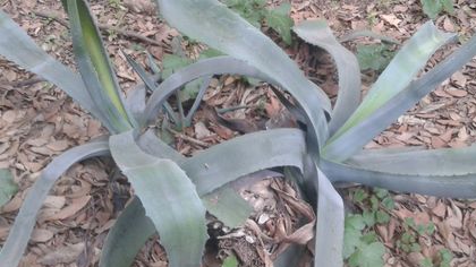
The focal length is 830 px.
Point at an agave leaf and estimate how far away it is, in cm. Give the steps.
Pixel: (237, 156)
Edge pixels: (145, 151), (305, 148)
Apparent span = sqrt((305 - 145)**2 + (151 - 148)**2) = 160 px
Physical span ~ 33.1 cm
Distance from the camera = focal length * physical span / apparent span = 830 * 33.1 / 160 = 171.7 cm
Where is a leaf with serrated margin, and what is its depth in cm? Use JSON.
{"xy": [166, 204], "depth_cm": 147.5}
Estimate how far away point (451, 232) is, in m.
1.976
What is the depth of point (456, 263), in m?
1.927
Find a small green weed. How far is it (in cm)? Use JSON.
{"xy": [363, 232], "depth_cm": 194.0}
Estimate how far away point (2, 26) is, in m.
1.779
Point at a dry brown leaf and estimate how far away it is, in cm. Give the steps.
Pixel: (62, 255)
Edge pixels: (39, 261), (84, 247)
Apparent span = sqrt((84 - 39)**2 + (261 - 247)**2) = 47 px
Physical span ~ 10.5 cm
Distance from the camera = focal length * physical span / apparent span = 830 * 10.5 / 47 = 185.4 cm
